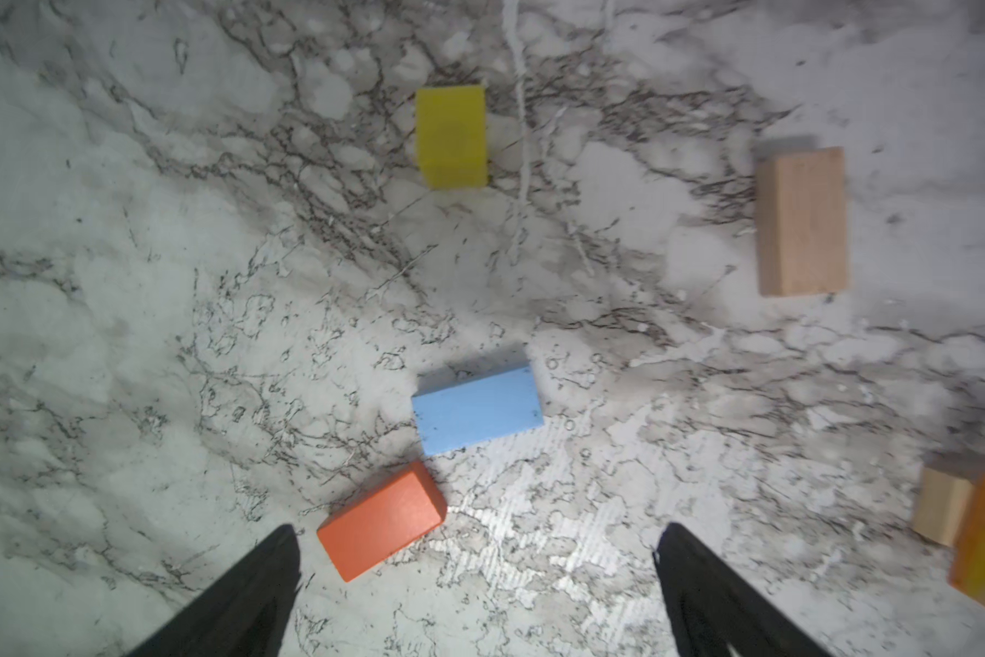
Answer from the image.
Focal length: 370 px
Work out how far the light blue block at pixel (490, 406) is from the camera's viewpoint. Roughly is fine. Answer in a sentence. The z-distance from the camera to the light blue block at pixel (490, 406) is 0.18 metres.
Work out how far the orange bar at pixel (380, 523) is from the camera's viewpoint. Roughly is fine. Answer in a sentence. The z-distance from the camera to the orange bar at pixel (380, 523) is 0.18 metres.
Work out how far the small bare-wood block at pixel (800, 194) is from the camera's viewpoint. Roughly is fine. Answer in a sentence. The z-distance from the camera to the small bare-wood block at pixel (800, 194) is 0.16 metres.
Need to align with the small bare-wood block at pixel (800, 194): what's my horizontal and vertical correction? Roughly is fine. Answer in a sentence. The in-plane displacement between the gripper axis and the small bare-wood block at pixel (800, 194) amounts to 0.15 metres to the right and 0.07 metres up.
Does the extended centerline of the gripper come within 0.04 metres of the orange bar at pixel (380, 523)? no
What lateral offset do the fingertips have to make up to be aligned with the light blue block at pixel (490, 406)? Roughly is fine. Answer in a sentence. Measured sideways from the fingers, the position of the light blue block at pixel (490, 406) is 0.01 metres to the right.
